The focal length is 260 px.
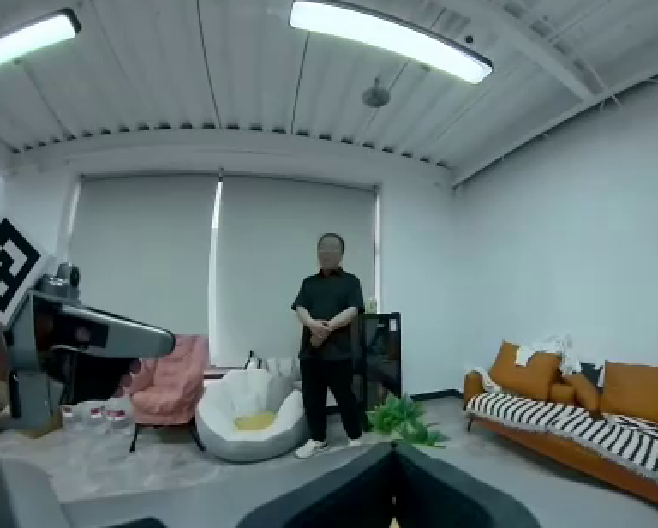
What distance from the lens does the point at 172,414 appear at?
1723mm

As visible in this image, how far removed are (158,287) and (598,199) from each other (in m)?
4.01

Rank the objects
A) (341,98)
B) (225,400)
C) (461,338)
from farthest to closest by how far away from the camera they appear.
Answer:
(461,338), (341,98), (225,400)

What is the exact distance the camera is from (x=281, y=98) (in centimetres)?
224.6

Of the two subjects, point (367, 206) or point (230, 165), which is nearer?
point (230, 165)

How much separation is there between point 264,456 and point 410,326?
1.96 meters

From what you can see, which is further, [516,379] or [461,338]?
[461,338]

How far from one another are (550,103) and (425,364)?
9.727 ft

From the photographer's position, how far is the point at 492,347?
7.344ft

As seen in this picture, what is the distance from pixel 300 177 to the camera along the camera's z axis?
302.8cm

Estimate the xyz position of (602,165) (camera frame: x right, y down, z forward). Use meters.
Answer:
(1.983, -0.896, 1.280)

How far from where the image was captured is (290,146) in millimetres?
2717

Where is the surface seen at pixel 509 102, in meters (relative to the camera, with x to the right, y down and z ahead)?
(1.485, -1.540, 1.824)

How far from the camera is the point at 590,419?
2.721 feet

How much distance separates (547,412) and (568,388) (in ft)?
0.92

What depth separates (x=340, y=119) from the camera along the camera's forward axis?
8.147 ft

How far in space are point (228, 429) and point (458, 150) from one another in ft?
11.56

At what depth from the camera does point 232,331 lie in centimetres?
261.7

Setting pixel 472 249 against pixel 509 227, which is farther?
pixel 472 249

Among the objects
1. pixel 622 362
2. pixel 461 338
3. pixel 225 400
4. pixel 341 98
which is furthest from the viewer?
pixel 461 338

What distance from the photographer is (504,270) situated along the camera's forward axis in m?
2.23

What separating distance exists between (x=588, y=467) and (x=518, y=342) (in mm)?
1415

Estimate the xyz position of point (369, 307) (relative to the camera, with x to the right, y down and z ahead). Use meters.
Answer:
(0.361, 0.396, 2.321)
